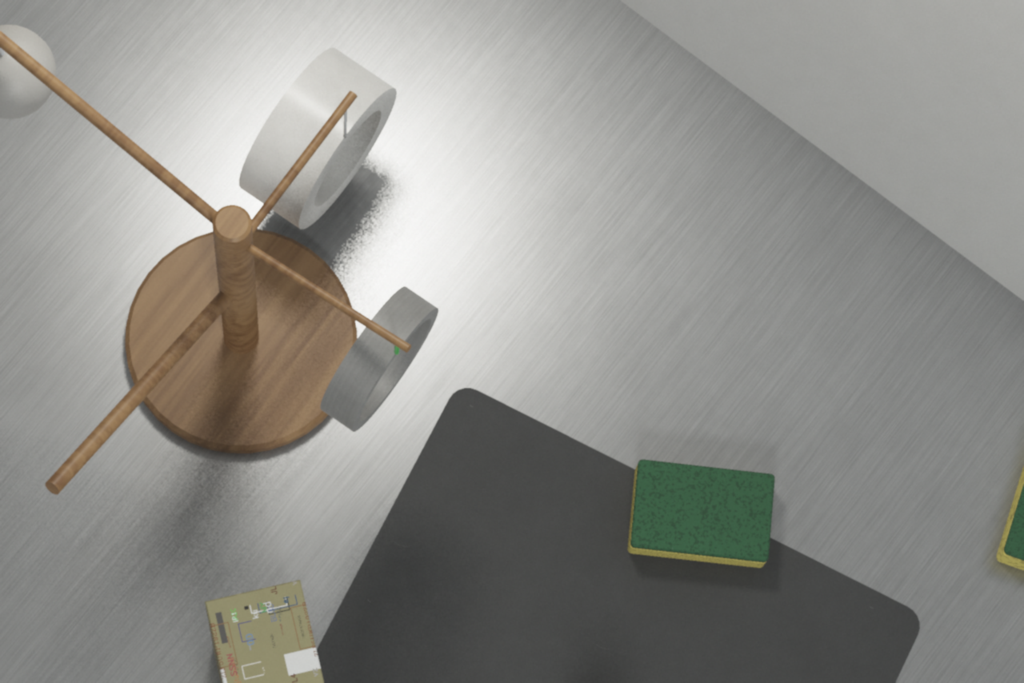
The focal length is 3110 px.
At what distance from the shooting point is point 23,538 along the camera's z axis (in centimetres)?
205.9

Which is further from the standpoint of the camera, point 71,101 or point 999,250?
point 999,250

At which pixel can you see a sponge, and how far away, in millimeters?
[701,513], 2066 millimeters

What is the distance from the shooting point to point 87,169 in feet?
6.99

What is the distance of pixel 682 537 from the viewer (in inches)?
81.15

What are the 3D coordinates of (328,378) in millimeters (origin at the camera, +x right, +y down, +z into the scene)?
(-123, 25, 2087)

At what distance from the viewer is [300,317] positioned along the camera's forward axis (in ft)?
6.88

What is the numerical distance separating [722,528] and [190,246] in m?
0.41

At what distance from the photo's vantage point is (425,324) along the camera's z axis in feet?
6.32

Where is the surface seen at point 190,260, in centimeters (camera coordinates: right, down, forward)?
(-21.7, -5.5, 210.3)

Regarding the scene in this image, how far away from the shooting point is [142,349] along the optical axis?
2.08 metres

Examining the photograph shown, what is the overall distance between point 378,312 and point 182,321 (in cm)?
26.2

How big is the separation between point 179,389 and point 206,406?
0.02 metres

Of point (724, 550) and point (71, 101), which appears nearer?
point (71, 101)

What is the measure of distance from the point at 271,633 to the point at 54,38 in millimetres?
499

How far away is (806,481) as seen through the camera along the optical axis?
210.3 cm

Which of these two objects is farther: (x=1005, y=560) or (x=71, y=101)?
(x=1005, y=560)

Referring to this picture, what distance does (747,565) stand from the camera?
208.0cm
